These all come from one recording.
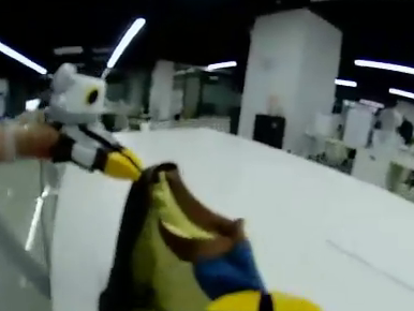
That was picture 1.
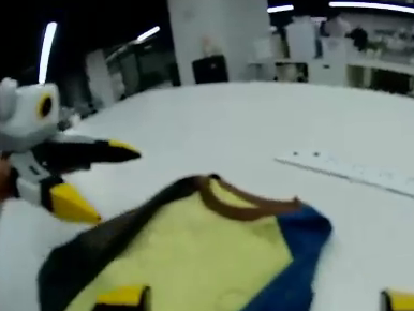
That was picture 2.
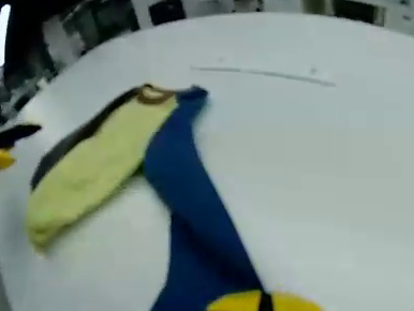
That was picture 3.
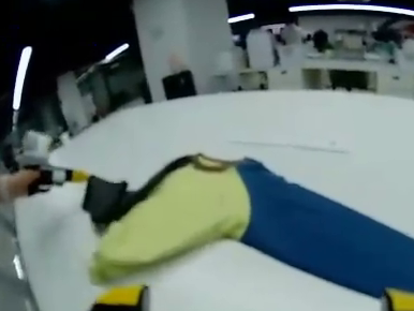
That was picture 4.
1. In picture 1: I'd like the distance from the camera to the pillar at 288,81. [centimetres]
264
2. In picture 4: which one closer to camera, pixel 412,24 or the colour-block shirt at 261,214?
colour-block shirt at 261,214
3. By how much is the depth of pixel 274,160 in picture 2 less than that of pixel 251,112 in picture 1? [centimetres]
283
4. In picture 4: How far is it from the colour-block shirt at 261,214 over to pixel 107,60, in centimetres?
611
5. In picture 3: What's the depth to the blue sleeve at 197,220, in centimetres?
17
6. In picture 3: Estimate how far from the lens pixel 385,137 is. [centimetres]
21
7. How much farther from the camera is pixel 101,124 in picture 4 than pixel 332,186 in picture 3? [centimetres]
144
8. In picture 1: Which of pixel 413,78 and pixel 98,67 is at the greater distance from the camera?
pixel 98,67
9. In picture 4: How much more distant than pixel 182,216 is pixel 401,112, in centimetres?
21
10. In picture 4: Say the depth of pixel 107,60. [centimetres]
511
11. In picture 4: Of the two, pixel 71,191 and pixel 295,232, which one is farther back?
pixel 71,191
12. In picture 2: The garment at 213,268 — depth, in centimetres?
19
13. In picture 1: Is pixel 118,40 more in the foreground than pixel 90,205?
no
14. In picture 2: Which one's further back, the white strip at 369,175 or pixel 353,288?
white strip at 369,175
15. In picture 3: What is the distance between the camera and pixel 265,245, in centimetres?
17
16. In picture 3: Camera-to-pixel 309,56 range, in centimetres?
41
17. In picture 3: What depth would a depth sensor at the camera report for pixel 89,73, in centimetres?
86
